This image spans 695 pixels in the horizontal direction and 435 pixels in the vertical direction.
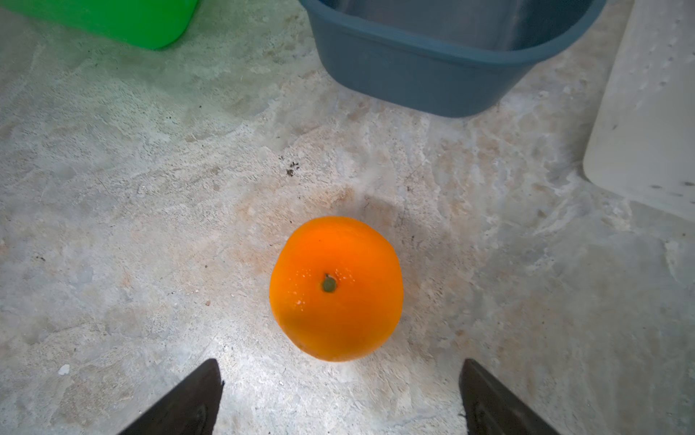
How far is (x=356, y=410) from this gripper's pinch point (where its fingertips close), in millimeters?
91

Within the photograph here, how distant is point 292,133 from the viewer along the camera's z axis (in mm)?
193

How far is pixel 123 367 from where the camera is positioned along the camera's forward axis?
17.9 centimetres

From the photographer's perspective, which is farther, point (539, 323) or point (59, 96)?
point (59, 96)

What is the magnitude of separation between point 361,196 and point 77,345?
238 mm

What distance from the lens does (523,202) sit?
16.9 centimetres

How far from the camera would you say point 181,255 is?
7.39 inches

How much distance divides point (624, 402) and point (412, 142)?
0.200m

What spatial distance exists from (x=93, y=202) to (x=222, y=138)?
117 millimetres

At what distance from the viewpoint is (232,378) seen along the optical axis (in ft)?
0.563

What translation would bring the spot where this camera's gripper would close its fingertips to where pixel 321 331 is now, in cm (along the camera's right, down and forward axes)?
(-0.8, -0.4, 2.6)

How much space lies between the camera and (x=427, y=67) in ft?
0.453

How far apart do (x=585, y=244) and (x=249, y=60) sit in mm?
281

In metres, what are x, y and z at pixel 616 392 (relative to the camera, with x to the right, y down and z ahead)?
(0.172, 0.093, 0.149)

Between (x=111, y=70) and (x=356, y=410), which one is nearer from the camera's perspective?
(x=356, y=410)

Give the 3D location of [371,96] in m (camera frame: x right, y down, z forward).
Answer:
(0.026, -0.094, 0.185)

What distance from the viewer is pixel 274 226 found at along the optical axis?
7.27 inches

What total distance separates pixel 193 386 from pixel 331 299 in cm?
6.2

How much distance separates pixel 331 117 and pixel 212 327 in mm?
171

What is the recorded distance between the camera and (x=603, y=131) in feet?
0.525

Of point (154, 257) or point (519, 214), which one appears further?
point (154, 257)

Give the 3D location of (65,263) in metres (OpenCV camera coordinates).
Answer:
(-0.218, 0.025, 0.196)

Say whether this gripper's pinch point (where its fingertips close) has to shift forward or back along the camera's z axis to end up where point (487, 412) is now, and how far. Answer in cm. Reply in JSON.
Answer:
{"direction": "back", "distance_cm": 1.8}

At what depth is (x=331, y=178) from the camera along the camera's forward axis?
0.608 feet

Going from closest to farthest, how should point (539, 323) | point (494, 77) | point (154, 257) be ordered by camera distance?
point (494, 77), point (539, 323), point (154, 257)

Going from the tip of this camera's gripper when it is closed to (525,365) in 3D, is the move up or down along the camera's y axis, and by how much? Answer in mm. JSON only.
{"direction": "down", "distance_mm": 30}

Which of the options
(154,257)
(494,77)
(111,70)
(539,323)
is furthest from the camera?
(111,70)
